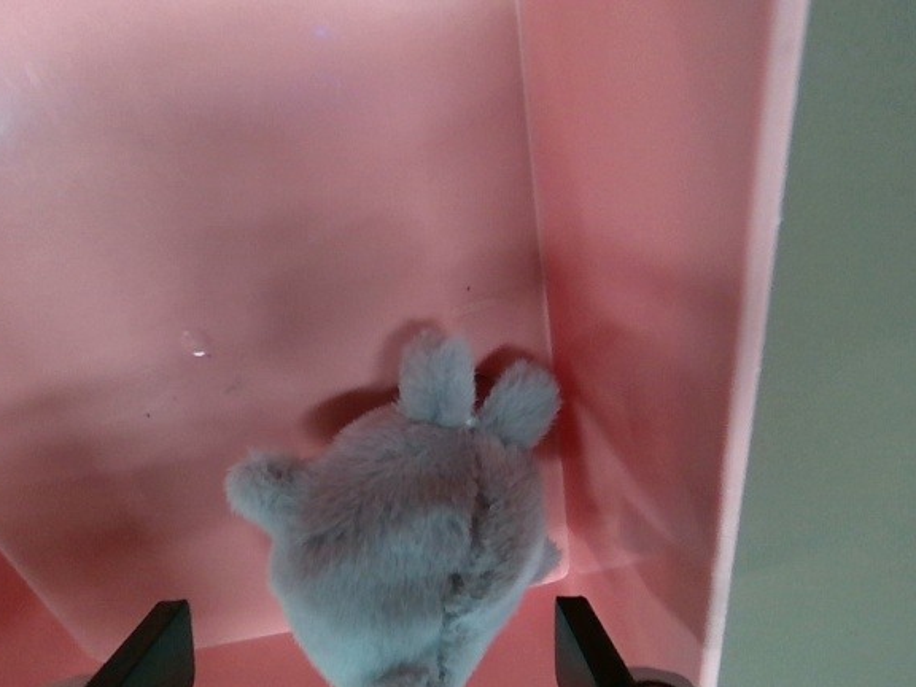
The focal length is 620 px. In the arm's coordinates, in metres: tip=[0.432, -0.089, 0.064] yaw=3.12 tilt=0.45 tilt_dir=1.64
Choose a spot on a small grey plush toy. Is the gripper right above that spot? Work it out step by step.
Small grey plush toy: pixel (412, 544)
Going straight down, the gripper lands at: (373, 608)
Gap right in the picture ≈ 0.012 m
Gap up in the picture ≈ 0.014 m
Picture right, in the arm's axes = (cos(yaw), sin(yaw)) = (cos(3.12), sin(3.12)) = (-1.000, 0.022)
Picture up, in the arm's axes = (-sin(yaw), cos(yaw)) = (-0.022, -1.000)
Move = gap right · picture right + gap up · picture up = 0.012 · (-1.000, 0.022) + 0.014 · (-0.022, -1.000) = (-0.012, -0.014) m
Goal = tip + move = (0.432, -0.089) + (-0.012, -0.014) = (0.420, -0.103) m
Distance to move = √((-0.012)² + (-0.014)²) = 0.018 m
Lined up (within 0.02 m)? 0.018 < 0.02, so yes
